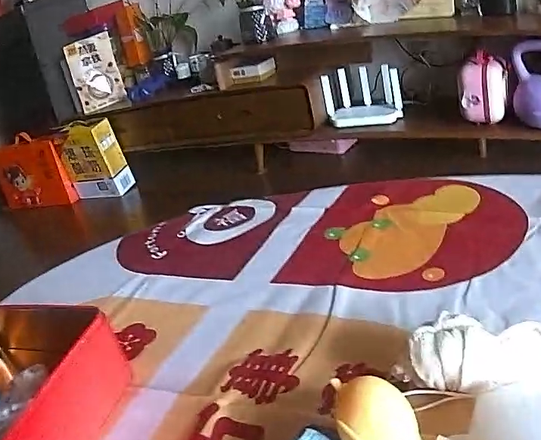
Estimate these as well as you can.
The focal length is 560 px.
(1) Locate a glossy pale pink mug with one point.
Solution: No glossy pale pink mug in this image
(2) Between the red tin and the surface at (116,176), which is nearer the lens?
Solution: The red tin
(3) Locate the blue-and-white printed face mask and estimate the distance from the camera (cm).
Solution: Can't see any blue-and-white printed face mask
